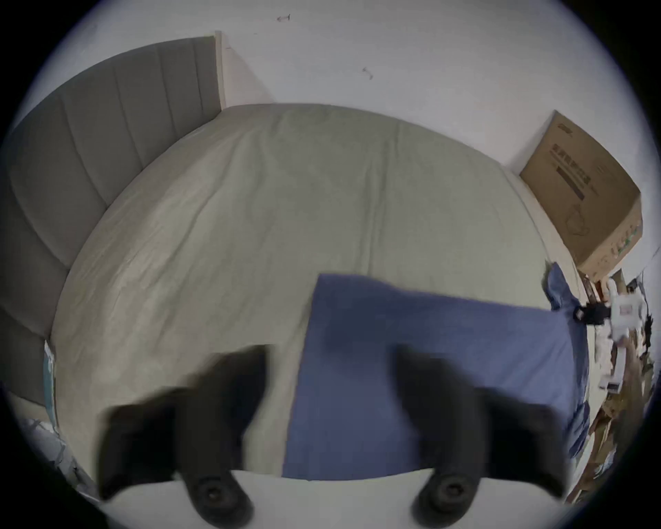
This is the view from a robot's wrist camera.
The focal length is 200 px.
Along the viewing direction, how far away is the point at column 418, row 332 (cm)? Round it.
about 17 centimetres
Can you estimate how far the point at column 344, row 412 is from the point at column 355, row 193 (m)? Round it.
about 0.27 metres
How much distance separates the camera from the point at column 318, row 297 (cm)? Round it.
about 19 centimetres
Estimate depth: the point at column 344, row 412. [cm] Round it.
about 13 centimetres
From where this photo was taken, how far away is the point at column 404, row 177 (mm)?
about 329 millimetres
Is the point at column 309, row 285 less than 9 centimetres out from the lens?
no
